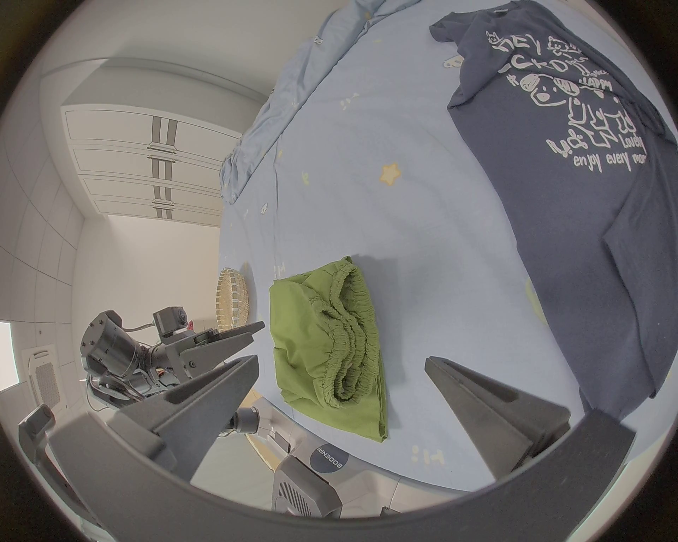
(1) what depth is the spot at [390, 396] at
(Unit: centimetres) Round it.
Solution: approximately 21 centimetres
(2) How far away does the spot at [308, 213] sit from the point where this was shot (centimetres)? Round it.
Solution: approximately 37 centimetres
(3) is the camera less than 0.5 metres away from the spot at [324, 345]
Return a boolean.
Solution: true
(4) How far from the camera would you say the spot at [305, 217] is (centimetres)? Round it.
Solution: approximately 38 centimetres
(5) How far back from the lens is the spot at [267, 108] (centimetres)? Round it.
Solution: approximately 60 centimetres
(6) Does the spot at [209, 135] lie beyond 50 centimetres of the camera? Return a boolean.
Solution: true
